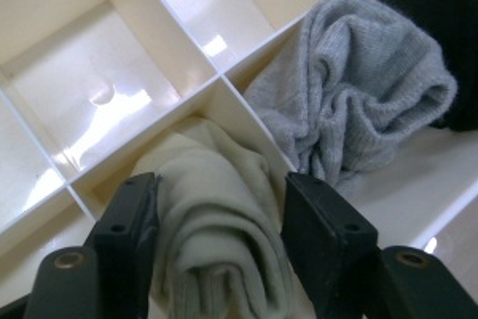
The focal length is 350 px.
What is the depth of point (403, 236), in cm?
8.8
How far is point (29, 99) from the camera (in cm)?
14.2
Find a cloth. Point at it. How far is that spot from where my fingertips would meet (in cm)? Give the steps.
Where the fingertips would meet: at (218, 201), depth ~ 11.4 cm
Cloth: at (352, 86), depth ~ 11.0 cm
Forward = object depth - fingertip depth = 11.0 - 11.4 = -0.4 cm
Right of the fingertips ~ 4.3 cm
Down from the fingertips ~ -3.7 cm
Distance = sqrt(forward**2 + right**2 + down**2) = sqrt((-0.4)**2 + 4.3**2 + (-3.7)**2) = 5.7 cm
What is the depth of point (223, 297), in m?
0.08
